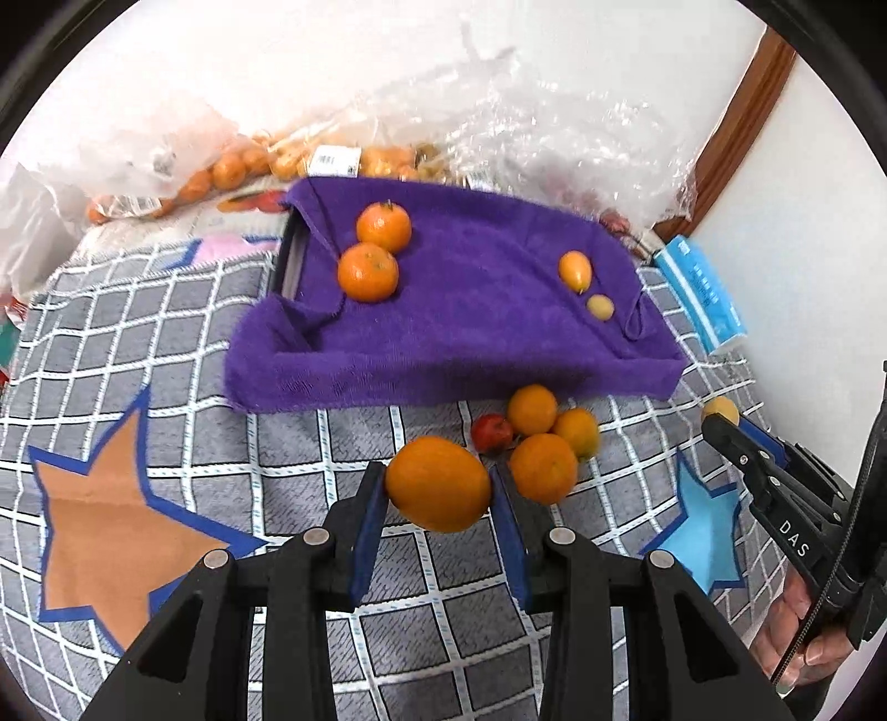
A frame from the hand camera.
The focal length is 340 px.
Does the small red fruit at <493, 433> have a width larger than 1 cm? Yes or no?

Yes

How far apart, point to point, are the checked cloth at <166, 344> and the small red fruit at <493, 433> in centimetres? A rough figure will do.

22 cm

